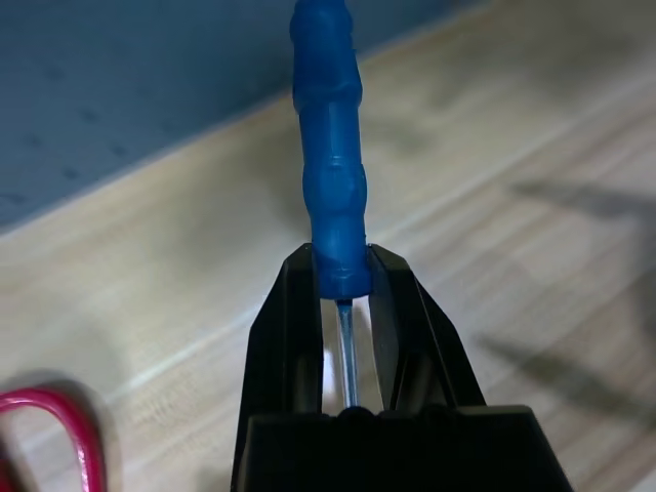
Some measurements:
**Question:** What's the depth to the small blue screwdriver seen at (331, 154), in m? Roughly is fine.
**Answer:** 0.13

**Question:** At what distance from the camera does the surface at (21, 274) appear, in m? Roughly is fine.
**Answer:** 0.19

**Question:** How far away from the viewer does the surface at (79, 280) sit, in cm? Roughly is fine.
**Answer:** 19

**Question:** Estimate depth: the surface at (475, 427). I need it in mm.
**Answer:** 61

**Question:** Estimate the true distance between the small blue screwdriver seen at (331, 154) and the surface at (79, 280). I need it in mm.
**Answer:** 145

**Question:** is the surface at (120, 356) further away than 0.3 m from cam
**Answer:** No.

